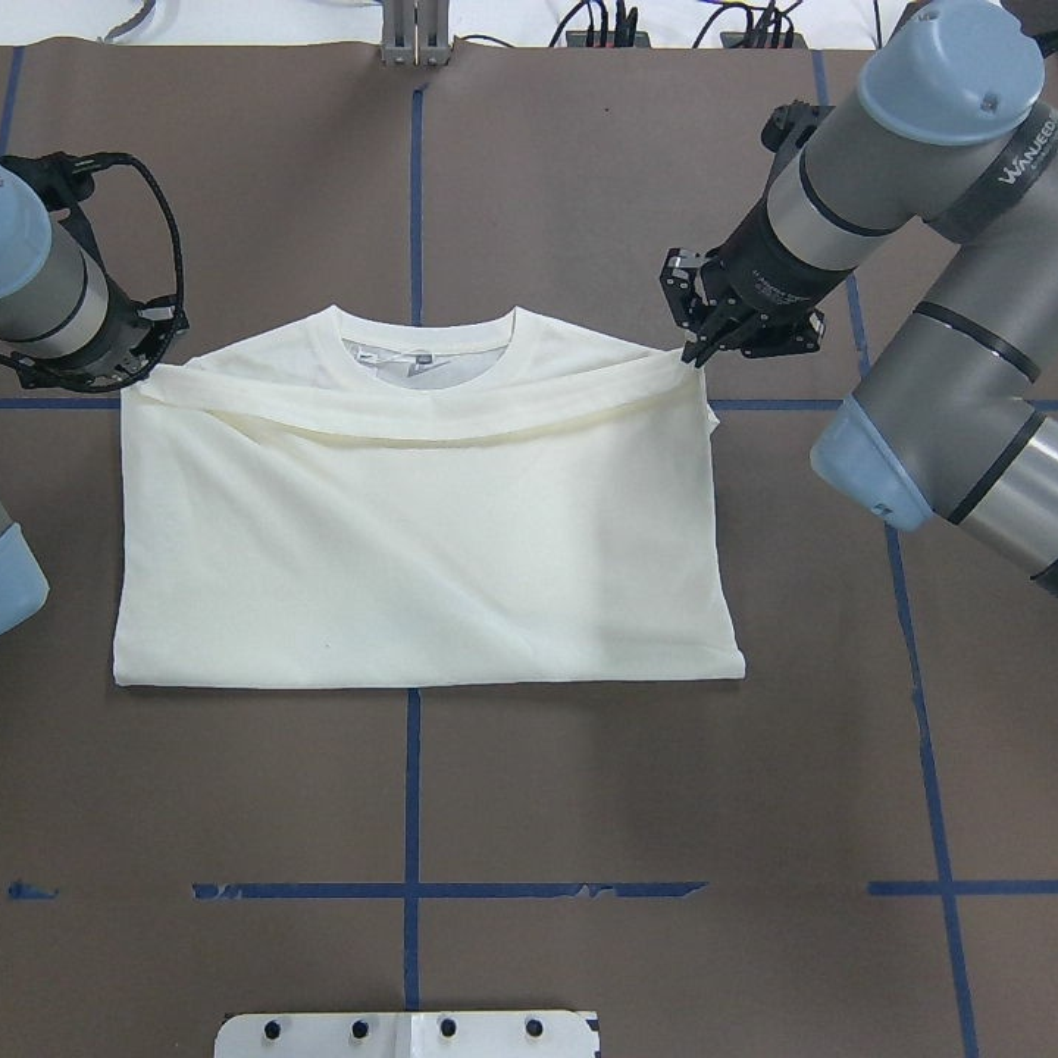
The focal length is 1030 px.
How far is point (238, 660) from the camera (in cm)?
79.8
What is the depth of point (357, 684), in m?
0.805
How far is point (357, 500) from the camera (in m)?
0.851
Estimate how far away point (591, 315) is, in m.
0.933
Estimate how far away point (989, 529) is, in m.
0.557
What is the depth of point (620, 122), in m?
1.016
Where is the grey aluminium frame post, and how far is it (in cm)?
(415, 31), 98.9 cm
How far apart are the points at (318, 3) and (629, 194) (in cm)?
49.2
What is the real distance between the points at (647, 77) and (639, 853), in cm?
74.5
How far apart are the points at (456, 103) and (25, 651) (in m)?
0.656
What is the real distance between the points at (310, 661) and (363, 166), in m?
0.489
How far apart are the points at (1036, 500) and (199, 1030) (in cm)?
63.0
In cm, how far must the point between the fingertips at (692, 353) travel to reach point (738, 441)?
11.1
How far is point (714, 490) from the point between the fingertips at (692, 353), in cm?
11.2
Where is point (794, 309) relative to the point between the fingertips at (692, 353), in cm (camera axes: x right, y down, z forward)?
3.2, -0.5, -14.1
